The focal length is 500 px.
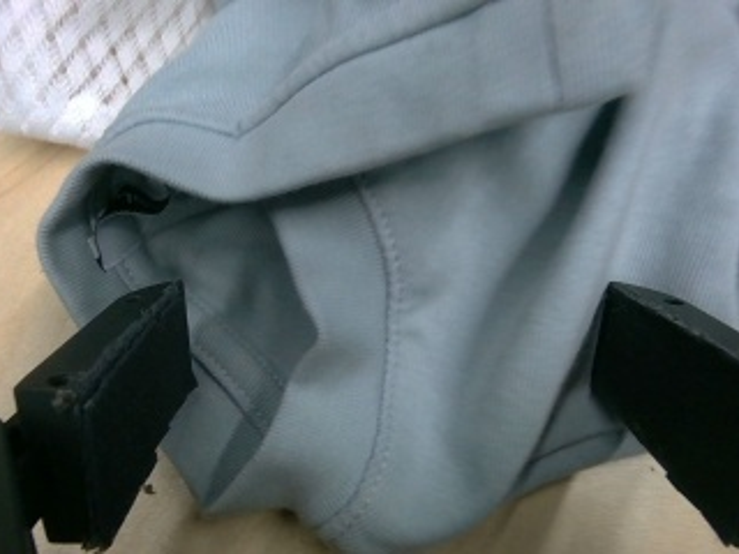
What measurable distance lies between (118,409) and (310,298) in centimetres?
3.1

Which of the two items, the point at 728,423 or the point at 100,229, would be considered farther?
the point at 100,229

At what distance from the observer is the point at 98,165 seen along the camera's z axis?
3.13 inches

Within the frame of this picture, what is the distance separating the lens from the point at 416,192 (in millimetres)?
79

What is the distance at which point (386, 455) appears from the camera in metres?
0.075

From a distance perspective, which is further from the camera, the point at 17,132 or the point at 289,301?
the point at 17,132

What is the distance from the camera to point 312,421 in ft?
0.246

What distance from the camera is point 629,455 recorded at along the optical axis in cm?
10.2

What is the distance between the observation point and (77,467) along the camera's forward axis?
0.056 meters

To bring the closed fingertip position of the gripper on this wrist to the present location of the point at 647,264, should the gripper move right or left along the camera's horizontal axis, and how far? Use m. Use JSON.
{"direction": "right", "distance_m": 0.043}

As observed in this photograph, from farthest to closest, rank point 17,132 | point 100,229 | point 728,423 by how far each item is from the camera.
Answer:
point 17,132 > point 100,229 > point 728,423

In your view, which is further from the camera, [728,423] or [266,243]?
[266,243]

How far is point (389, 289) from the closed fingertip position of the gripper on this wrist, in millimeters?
36

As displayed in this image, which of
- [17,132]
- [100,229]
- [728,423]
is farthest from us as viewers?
[17,132]

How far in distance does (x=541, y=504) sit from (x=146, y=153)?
9.6 centimetres

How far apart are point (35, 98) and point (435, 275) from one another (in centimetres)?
10.4

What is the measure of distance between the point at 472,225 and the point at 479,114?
0.057 feet

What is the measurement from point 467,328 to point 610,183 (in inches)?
1.37

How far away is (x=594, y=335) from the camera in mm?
87

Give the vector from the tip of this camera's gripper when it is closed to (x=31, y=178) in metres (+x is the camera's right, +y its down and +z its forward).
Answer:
(-0.086, -0.031, 0.002)

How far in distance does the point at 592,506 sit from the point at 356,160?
3.19 inches

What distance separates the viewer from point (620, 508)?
0.099m

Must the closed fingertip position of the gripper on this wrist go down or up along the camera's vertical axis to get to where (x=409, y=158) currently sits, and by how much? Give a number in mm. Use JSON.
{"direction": "up", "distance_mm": 26}

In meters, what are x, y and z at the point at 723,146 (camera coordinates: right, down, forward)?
(0.061, -0.022, 0.088)

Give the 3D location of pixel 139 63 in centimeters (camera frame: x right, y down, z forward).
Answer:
(-5.3, -4.9, 11.3)

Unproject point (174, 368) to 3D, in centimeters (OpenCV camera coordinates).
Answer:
(-3.2, 1.5, 8.0)

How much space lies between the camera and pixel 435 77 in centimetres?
7.2
